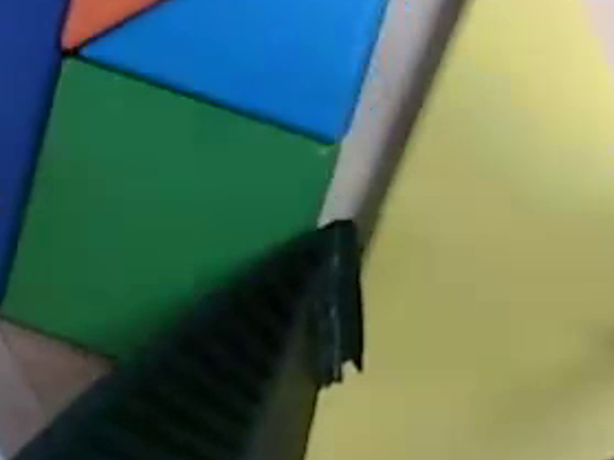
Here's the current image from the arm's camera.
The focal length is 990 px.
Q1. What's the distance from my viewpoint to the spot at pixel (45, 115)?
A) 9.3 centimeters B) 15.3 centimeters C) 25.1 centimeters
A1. B

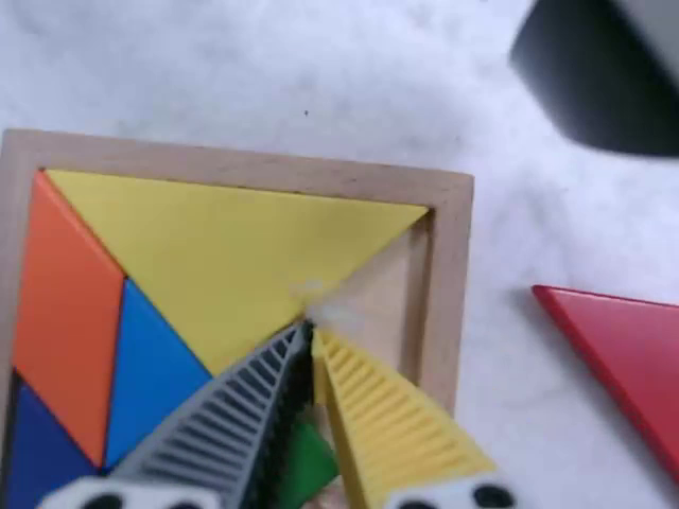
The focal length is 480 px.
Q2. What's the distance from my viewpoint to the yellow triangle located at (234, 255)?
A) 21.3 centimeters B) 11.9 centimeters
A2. B

